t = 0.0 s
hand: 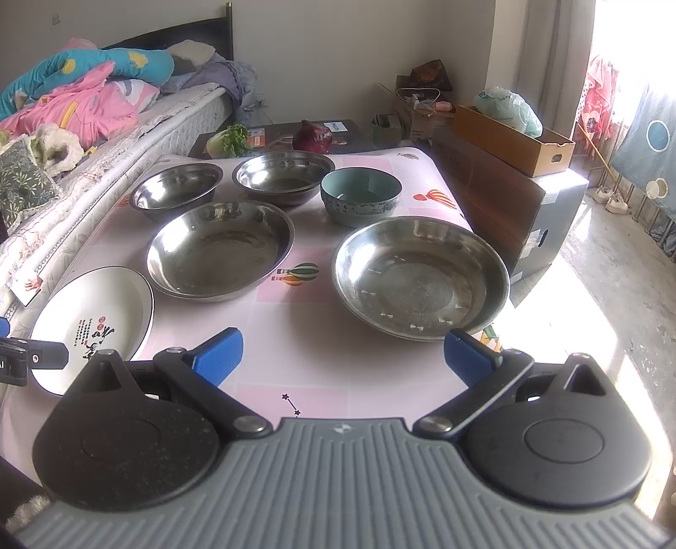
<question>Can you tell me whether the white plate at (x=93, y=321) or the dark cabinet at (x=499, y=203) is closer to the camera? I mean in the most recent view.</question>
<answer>Of the white plate at (x=93, y=321) and the dark cabinet at (x=499, y=203), the camera is closer to the white plate.</answer>
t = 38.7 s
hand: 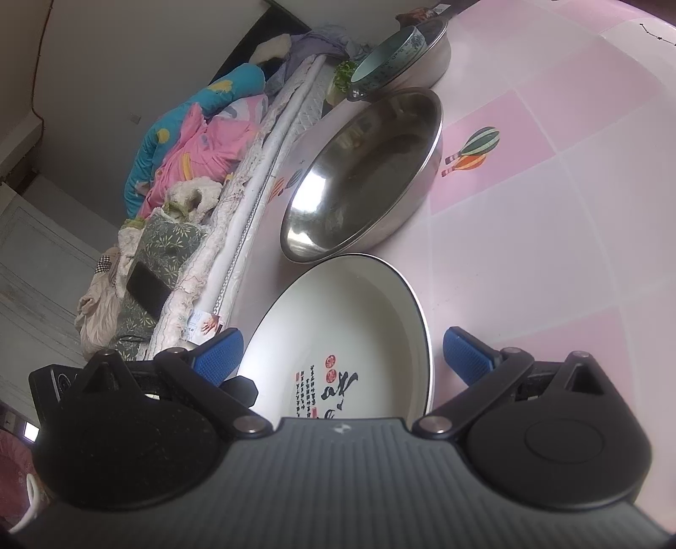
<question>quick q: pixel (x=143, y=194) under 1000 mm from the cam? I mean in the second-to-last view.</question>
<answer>yes</answer>
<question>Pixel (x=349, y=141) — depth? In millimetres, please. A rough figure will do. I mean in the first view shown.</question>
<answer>The distance between the lens and pixel (x=349, y=141) is 885 mm.</answer>
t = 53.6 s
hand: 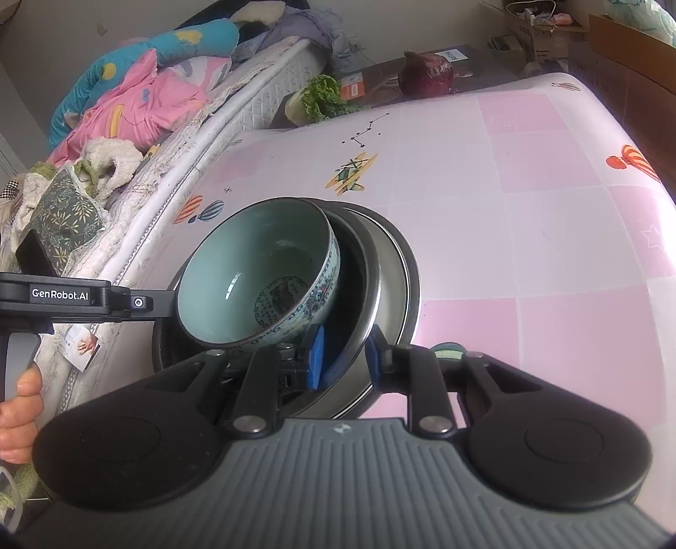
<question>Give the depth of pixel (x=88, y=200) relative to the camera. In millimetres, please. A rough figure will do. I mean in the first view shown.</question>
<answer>The range from the camera to pixel (x=88, y=200) is 519 mm.</answer>
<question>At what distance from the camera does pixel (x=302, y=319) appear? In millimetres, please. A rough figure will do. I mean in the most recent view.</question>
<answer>Pixel (x=302, y=319) lies at roughly 145 mm from the camera.</answer>
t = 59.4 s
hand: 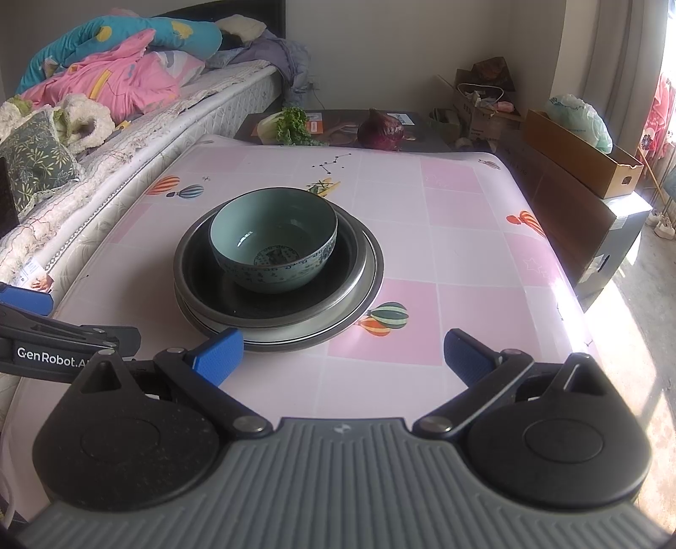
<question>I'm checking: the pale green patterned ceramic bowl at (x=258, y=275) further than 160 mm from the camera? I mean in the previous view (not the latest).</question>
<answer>yes</answer>
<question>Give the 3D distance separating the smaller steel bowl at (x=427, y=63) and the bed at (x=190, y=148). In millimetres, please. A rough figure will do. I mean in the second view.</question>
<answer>The Euclidean distance from the smaller steel bowl at (x=427, y=63) to the bed at (x=190, y=148) measures 835 mm.</answer>
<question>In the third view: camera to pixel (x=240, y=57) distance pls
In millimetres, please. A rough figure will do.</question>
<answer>Looking through the camera, pixel (x=240, y=57) is about 1145 mm away.</answer>
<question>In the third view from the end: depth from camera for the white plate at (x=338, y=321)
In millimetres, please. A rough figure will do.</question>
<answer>The z-distance from the camera to the white plate at (x=338, y=321) is 200 mm.</answer>
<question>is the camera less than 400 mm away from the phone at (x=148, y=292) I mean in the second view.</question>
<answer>no</answer>
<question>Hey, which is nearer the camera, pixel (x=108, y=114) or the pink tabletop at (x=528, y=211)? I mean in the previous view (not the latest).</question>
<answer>Between the pink tabletop at (x=528, y=211) and pixel (x=108, y=114), the nearer to the camera turns out to be the pink tabletop at (x=528, y=211).</answer>
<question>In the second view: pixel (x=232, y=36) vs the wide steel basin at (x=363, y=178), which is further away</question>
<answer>From the camera's viewpoint, the farther of pixel (x=232, y=36) and the wide steel basin at (x=363, y=178) is pixel (x=232, y=36).</answer>
